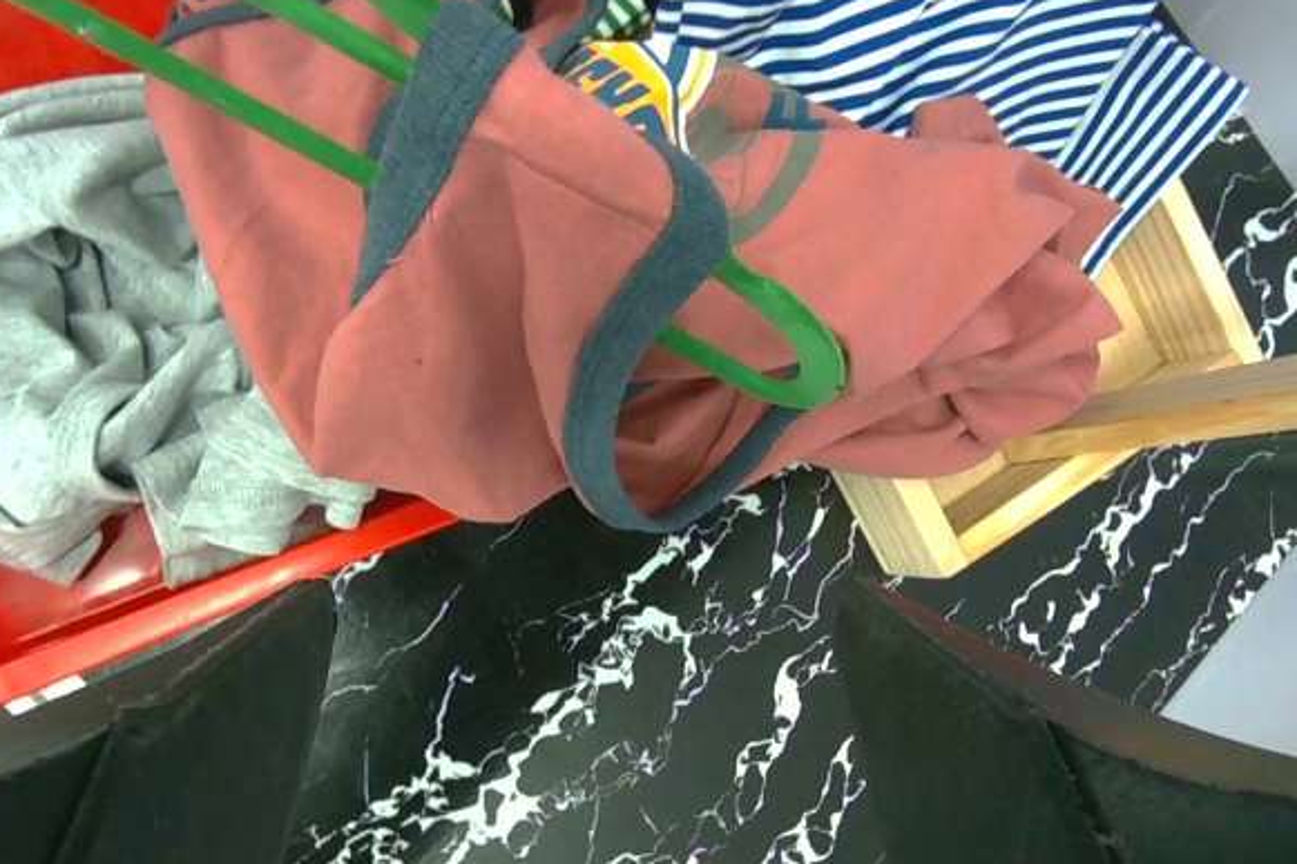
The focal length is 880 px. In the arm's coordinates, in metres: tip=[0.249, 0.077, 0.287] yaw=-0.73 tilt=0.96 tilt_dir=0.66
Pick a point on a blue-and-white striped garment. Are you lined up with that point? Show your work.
Blue-and-white striped garment: pixel (878, 25)
Where the gripper would land if it went straight down: (443, 564)
Error right in the image ~ 0.143 m
Error up in the image ~ 0.196 m
Image right, in the arm's axes = (cos(yaw), sin(yaw)) = (cos(-0.73), sin(-0.73)) = (0.745, -0.667)
Image up, in the arm's axes = (-sin(yaw), cos(yaw)) = (0.667, 0.745)
Move = error right * image right + error up * image up = 0.143 * (0.745, -0.667) + 0.196 * (0.667, 0.745) = (0.237, 0.051) m
Goal = tip + move = (0.249, 0.077) + (0.237, 0.051) = (0.486, 0.128) m
Distance to move = sqrt(0.237**2 + 0.051**2) = 0.242 m
Lined up (within 0.02 m)? 0.242 >= 0.02, so no
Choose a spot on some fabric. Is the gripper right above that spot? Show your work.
Fabric: pixel (947, 255)
Where the gripper would land if it went straight down: (443, 564)
Error right in the image ~ 0.169 m
Error up in the image ~ 0.112 m
Image right, in the arm's axes = (cos(yaw), sin(yaw)) = (cos(-0.73), sin(-0.73)) = (0.745, -0.667)
Image up, in the arm's axes = (-sin(yaw), cos(yaw)) = (0.667, 0.745)
Move = error right * image right + error up * image up = 0.169 * (0.745, -0.667) + 0.112 * (0.667, 0.745) = (0.201, -0.029) m
Goal = tip + move = (0.249, 0.077) + (0.201, -0.029) = (0.450, 0.048) m
Distance to move = sqrt(0.201**2 + (-0.029)**2) = 0.203 m
Lined up (within 0.02 m)? 0.203 >= 0.02, so no
